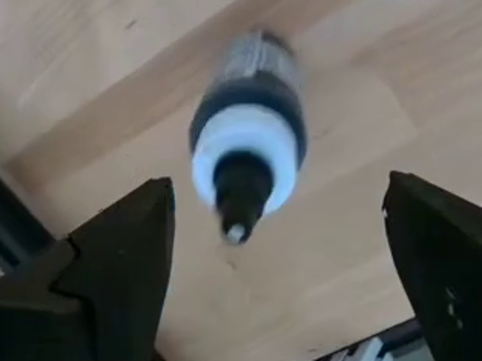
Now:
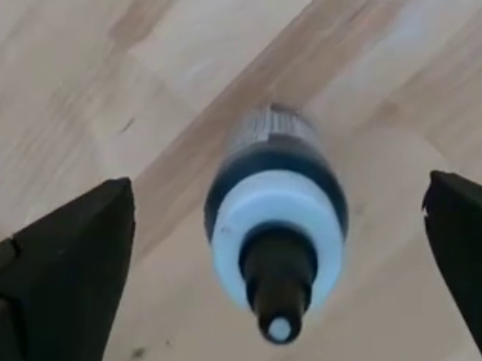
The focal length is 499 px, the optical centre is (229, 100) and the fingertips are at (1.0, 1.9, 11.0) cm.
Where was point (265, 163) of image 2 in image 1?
[248, 97]
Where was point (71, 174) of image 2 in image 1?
[74, 58]
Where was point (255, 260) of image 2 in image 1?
[225, 178]
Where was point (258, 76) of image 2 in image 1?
[256, 2]
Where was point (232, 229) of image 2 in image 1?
[211, 149]
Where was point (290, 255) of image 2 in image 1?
[254, 178]
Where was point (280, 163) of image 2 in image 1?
[260, 99]
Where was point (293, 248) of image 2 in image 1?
[258, 173]
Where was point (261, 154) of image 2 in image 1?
[246, 89]
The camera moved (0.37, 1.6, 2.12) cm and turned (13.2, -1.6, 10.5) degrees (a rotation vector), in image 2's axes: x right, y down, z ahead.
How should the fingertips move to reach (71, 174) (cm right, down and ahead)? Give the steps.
Same point in image 1: (74, 58)
Lens distortion: small
With the camera's turn undone = (74, 58) rotated by (-13.2, 1.6, -10.5) degrees = (93, 201)
Parallax in y = 201 - 174 = 27 px
Pixels from centre = 201 - 100 = 101 px
Depth = (focal length * move down - pixels from centre * move ahead) / parallax = (499 * 1.6 - 101 * 2.12) / 27 = (798.4 - 214.12) / 27 = 584.28 / 27 = 21.6 cm
Right of the camera = (x - centre x) * depth / focal length = (71 - 229) * 21.6 / 499 = -6.8 cm
Down from the camera = (y - centre y) * depth / focal length = (174 - 100) * 21.6 / 499 = 3.2 cm
From the fingertips = (right, down, depth) - fingertips = (-6.8, 3.2, 21.6) - (1.0, 1.9, 11.0) = (-7.8, 1.3, 10.6) cm
Would the fingertips close on that exact spot? no
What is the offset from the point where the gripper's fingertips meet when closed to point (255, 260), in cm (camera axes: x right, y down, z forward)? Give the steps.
Same point in image 1: (225, 178)
Lens distortion: small
With the camera's turn undone = (225, 178) rotated by (-13.2, 1.6, -10.5) degrees = (265, 300)
Parallax in y = 300 - 260 = 40 px
Pixels from centre = 300 - 100 = 200 px
Depth = (focal length * move down - pixels from centre * move ahead) / parallax = (499 * 1.6 - 200 * 2.12) / 40 = (798.4 - 424) / 40 = 374.4 / 40 = 9.4 cm
Right of the camera = (x - centre x) * depth / focal length = (255 - 229) * 9.4 / 499 = 0.5 cm
Down from the camera = (y - centre y) * depth / focal length = (260 - 100) * 9.4 / 499 = 3.0 cm
From the fingertips = (right, down, depth) - fingertips = (0.5, 3.0, 9.4) - (1.0, 1.9, 11.0) = (-0.5, 1.1, -1.6) cm
Would the fingertips close on that exact spot? yes
